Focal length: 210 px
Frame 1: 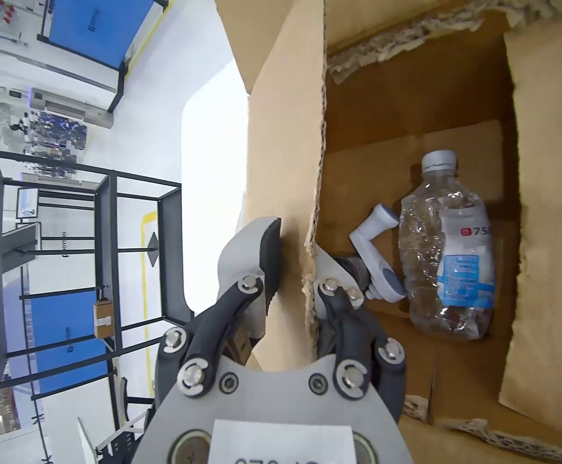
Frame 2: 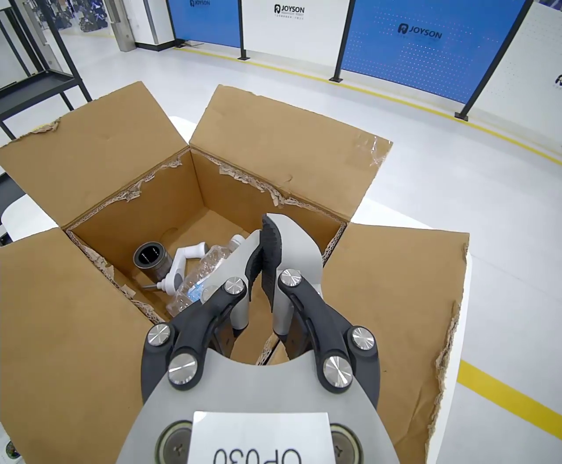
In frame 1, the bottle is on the right.
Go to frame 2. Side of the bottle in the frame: left.
